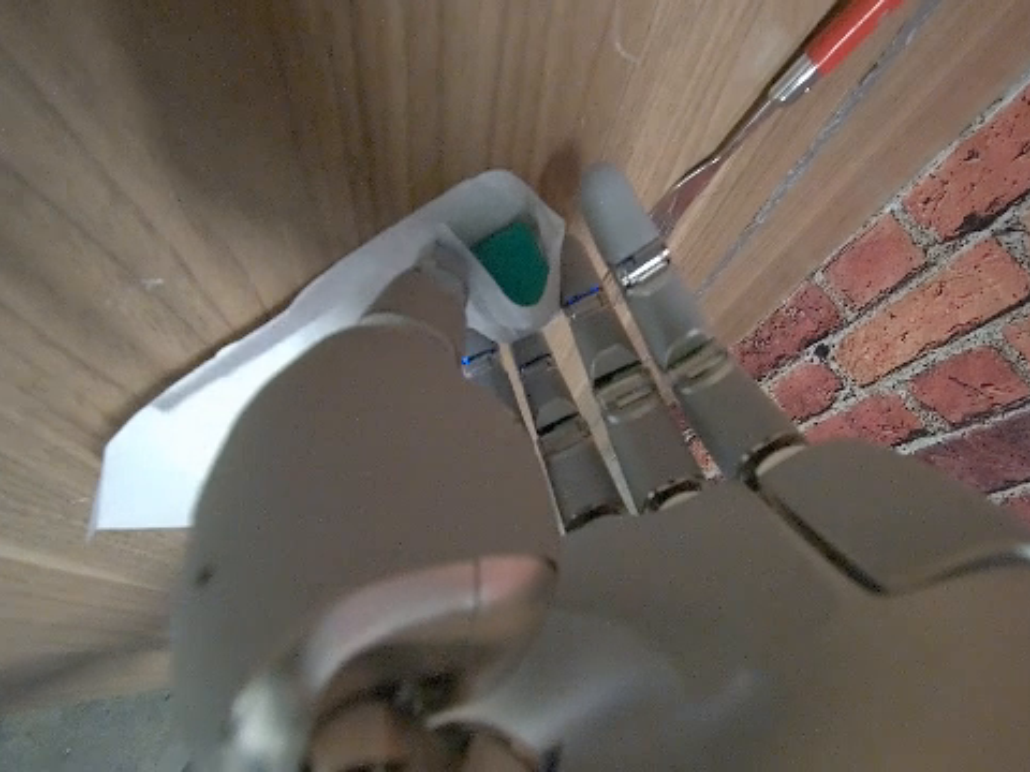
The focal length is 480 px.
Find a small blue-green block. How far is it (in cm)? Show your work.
Pixel: (511, 260)
Edge pixels: (494, 279), (542, 250)
Size in pixels = √((542 - 494)² + (279 - 250)²) = 56 px
True size ≈ 1.5 cm
Depth = focal length × true size / size in pixels = 480 × 1.5 / 56 = 12.9 cm
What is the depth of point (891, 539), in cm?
5.5
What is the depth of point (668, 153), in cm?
17.1
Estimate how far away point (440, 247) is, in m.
0.127
